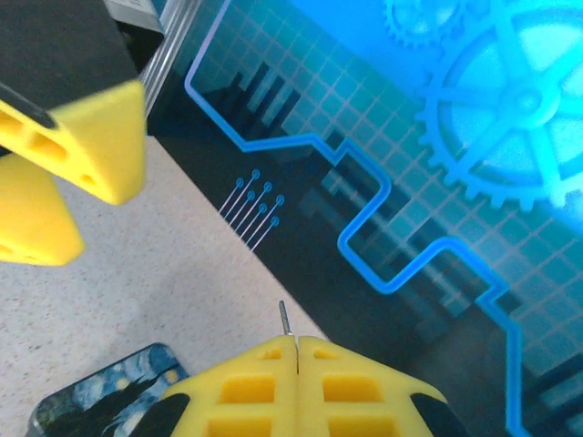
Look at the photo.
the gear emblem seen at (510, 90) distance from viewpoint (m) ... 0.483
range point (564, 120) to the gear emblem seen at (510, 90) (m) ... 0.077
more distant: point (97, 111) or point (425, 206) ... point (425, 206)
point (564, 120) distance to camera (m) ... 0.459
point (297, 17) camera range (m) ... 0.620
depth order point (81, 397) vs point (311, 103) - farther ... point (311, 103)
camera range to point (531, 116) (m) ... 0.475
